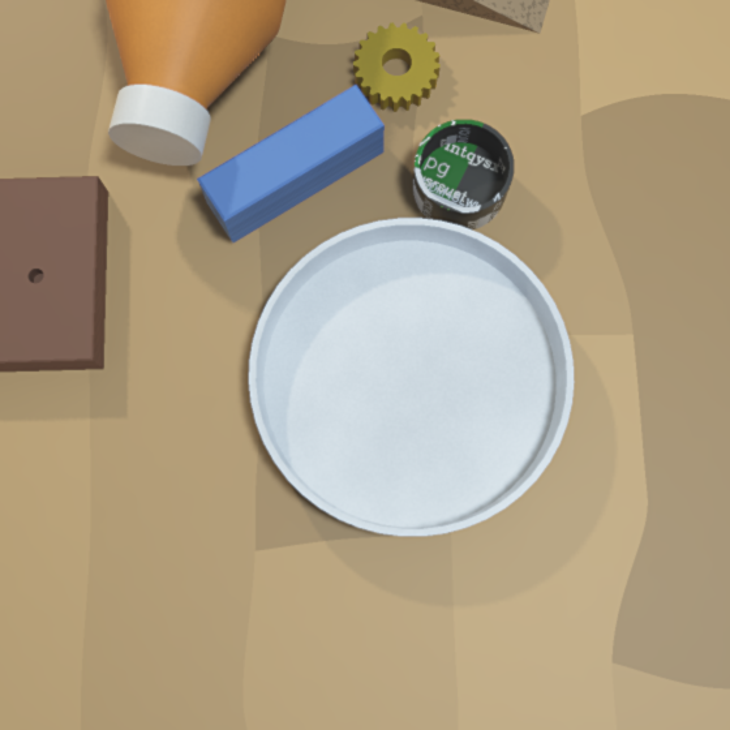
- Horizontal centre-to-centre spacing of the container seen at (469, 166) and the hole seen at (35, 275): 14 cm
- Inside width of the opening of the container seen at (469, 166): 3 cm
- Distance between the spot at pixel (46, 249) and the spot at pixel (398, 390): 12 cm
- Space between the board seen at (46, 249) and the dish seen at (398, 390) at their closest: 5 cm
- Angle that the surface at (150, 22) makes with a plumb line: 60 deg
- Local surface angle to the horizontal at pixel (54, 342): 0 deg
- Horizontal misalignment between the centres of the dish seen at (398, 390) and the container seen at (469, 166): 7 cm
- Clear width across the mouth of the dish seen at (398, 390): 10 cm
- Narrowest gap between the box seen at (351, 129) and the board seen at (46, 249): 3 cm
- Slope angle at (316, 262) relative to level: 82 deg
